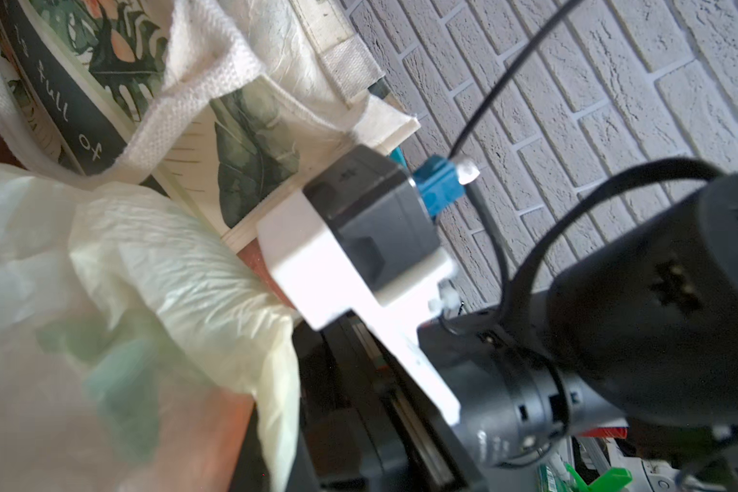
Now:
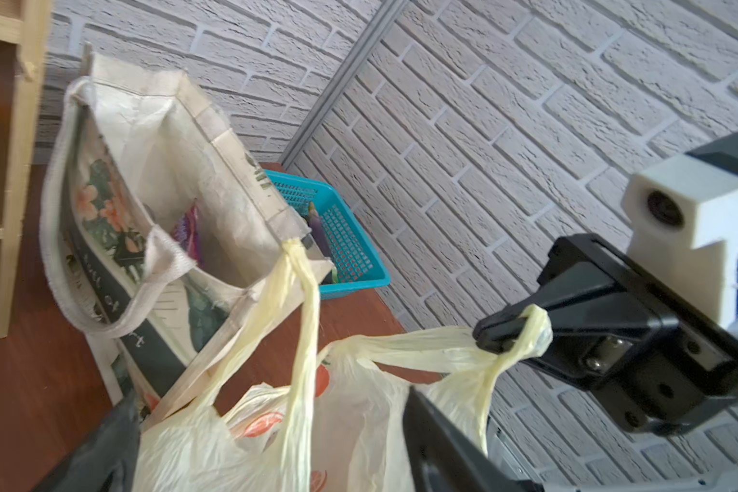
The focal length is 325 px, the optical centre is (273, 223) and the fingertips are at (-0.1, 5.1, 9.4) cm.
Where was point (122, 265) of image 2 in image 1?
[106, 84]
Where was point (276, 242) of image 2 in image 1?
[330, 89]
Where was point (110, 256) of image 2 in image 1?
[84, 65]
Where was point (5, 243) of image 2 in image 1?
out of view
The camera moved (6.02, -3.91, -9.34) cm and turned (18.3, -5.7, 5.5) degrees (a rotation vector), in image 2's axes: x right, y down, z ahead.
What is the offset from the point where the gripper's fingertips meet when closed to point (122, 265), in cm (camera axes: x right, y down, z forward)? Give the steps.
Match in image 1: (106, 84)
Lens distortion: small, but non-square pixels can throw off triangulation
Estimated depth ~ 29.9 cm
Right of the camera ~ -13.9 cm
Down from the camera ~ 3.6 cm
Offset = (right, down, depth) - fingertips = (-13.9, 3.6, 29.9) - (-0.1, 5.1, 9.4) = (-13.8, -1.5, 20.5) cm
Is that point where the fingertips would close? no
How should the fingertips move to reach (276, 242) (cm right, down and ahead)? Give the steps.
Match in image 1: (330, 89)
Lens distortion: small
With the camera's turn undone = (330, 89) rotated by (-18.3, 5.7, -5.5) degrees = (351, 192)
Disparity in x = 351 - 276 = 75 px
Pixels from centre = 351 - 273 = 78 px
Depth = (focal length * move right - pixels from centre * move ahead) / disparity = (325 * 6.02 - 78 * (-9.34)) / 75 = (1956.5 - (-728.52)) / 75 = 2685.02 / 75 = 35.8 cm
Right of the camera = (x - centre x) * depth / focal length = (276 - 273) * 35.8 / 325 = 0.3 cm
Down from the camera = (y - centre y) * depth / focal length = (242 - 223) * 35.8 / 325 = 2.1 cm
Offset = (right, down, depth) - fingertips = (0.3, 2.1, 35.8) - (-0.1, 5.1, 9.4) = (0.4, -3.0, 26.4) cm
Is that point where the fingertips would close? no
